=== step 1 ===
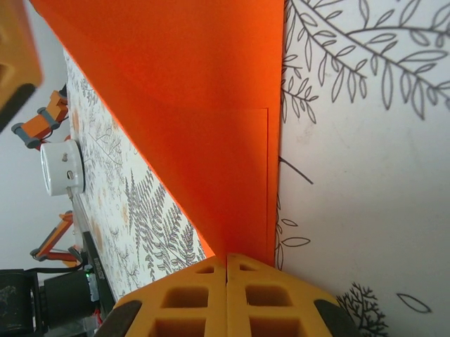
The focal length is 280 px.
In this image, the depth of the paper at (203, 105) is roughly 3.1 inches.
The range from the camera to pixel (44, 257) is 25.5 inches.
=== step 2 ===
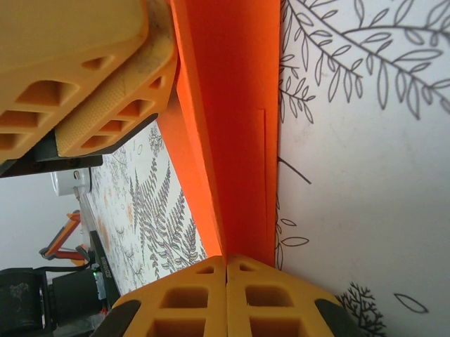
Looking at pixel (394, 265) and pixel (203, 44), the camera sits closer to pixel (394, 265).
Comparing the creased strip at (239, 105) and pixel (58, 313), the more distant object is pixel (58, 313).
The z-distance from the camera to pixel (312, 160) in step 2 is 2.7 inches.
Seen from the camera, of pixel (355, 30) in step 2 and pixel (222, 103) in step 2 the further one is pixel (222, 103) in step 2.
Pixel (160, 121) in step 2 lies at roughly 5.0 inches from the camera.
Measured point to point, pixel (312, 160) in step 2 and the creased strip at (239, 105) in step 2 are 1.0 inches apart.
